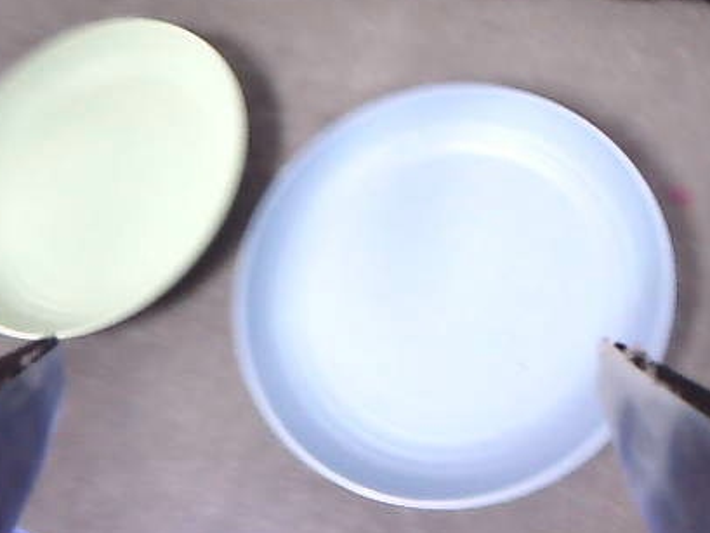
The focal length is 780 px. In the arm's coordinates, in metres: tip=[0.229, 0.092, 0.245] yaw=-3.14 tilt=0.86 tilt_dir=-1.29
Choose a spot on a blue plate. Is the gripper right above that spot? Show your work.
Blue plate: pixel (457, 289)
Spot straight below the gripper: (505, 492)
Gap right in the image ≈ -0.017 m
Gap up in the image ≈ 0.094 m
Image right, in the arm's axes = (cos(yaw), sin(yaw)) = (cos(-3.14), sin(-3.14)) = (-1.000, -0.002)
Image up, in the arm's axes = (-sin(yaw), cos(yaw)) = (0.002, -1.000)
Move = gap right × image right + gap up × image up = -0.017 × (-1.000, -0.002) + 0.094 × (0.002, -1.000) = (0.017, -0.094) m
Goal = tip + move = (0.229, 0.092) + (0.017, -0.094) = (0.246, -0.002) m
Length of the move = √(0.017² + (-0.094)²) = 0.096 m
Lined up (within 0.02 m)? 0.096 ≥ 0.02, so no
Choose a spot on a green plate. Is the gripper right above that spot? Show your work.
Green plate: pixel (92, 176)
Spot straight below the gripper: (505, 492)
Gap right in the image ≈ -0.236 m
Gap up in the image ≈ 0.187 m
Image right, in the arm's axes = (cos(yaw), sin(yaw)) = (cos(-3.14), sin(-3.14)) = (-1.000, -0.002)
Image up, in the arm's axes = (-sin(yaw), cos(yaw)) = (0.002, -1.000)
Move = gap right × image right + gap up × image up = -0.236 × (-1.000, -0.002) + 0.187 × (0.002, -1.000) = (0.236, -0.187) m
Goal = tip + move = (0.229, 0.092) + (0.236, -0.187) = (0.465, -0.095) m
Length of the move = √(0.236² + (-0.187)²) = 0.301 m
Lined up (within 0.02 m)? 0.301 ≥ 0.02, so no
